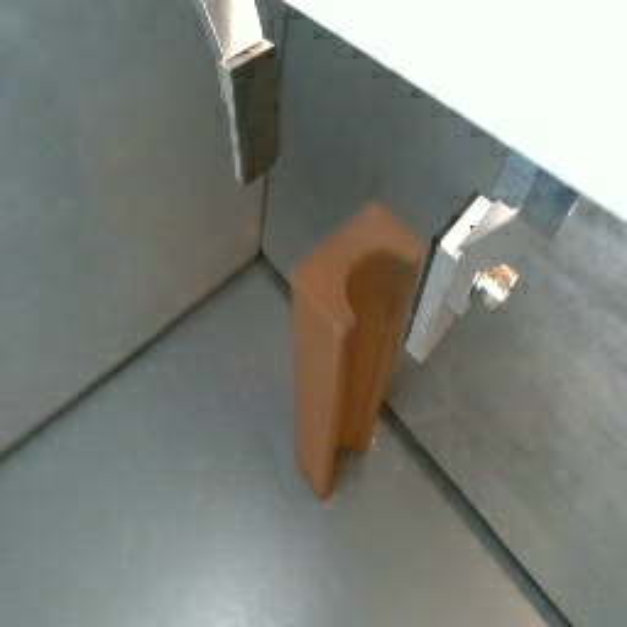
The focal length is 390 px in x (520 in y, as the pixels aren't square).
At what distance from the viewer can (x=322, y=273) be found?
0.14 meters

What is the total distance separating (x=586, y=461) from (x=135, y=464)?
28.1 cm

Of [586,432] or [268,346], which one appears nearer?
[586,432]

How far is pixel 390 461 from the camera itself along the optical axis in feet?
0.88

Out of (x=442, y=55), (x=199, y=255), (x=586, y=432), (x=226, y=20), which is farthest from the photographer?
(x=199, y=255)

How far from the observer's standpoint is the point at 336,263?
14.8cm

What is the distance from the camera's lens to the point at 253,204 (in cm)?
33.7

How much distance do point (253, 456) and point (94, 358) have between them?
0.13 m

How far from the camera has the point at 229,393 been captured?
289mm

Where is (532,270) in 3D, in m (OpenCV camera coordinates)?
(0.138, -0.021, 0.232)

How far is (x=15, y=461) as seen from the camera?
0.864 ft

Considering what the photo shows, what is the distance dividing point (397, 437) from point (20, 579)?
24.9cm

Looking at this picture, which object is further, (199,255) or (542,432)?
(199,255)

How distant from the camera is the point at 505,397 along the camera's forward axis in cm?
23.6

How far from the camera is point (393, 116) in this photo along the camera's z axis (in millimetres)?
285

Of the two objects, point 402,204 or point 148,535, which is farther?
point 402,204

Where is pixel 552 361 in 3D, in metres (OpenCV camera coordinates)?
(0.146, 0.020, 0.225)

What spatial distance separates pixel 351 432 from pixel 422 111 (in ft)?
0.58

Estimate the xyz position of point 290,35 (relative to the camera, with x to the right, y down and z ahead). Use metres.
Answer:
(-0.014, -0.186, 0.337)

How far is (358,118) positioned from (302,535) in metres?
0.23

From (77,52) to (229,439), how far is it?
0.754 feet

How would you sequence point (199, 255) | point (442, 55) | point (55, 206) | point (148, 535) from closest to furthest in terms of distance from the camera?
point (442, 55) < point (148, 535) < point (55, 206) < point (199, 255)

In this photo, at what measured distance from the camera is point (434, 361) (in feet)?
0.85
